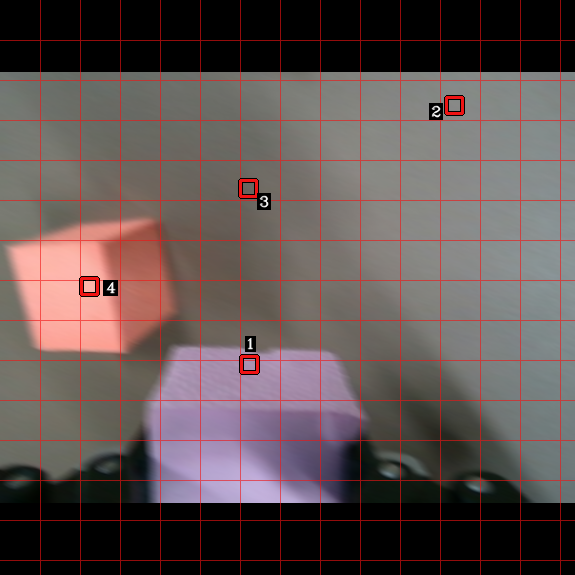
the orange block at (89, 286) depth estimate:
246mm
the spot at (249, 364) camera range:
161mm
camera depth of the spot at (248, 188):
269mm
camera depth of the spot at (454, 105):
228mm
